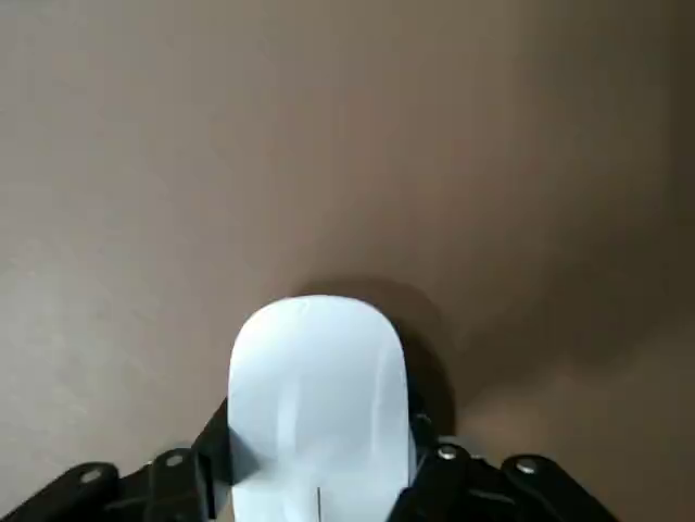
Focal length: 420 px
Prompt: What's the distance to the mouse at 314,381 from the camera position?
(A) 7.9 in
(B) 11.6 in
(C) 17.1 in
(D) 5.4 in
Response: (D)

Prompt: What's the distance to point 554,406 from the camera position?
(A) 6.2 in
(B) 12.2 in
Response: (A)

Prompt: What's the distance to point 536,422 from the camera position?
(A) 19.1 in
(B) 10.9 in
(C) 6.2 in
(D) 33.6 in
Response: (C)

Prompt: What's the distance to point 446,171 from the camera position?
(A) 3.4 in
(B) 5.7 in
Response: (B)

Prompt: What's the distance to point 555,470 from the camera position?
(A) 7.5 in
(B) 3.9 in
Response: (B)

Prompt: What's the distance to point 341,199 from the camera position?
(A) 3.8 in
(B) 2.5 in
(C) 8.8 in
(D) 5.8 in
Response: (D)

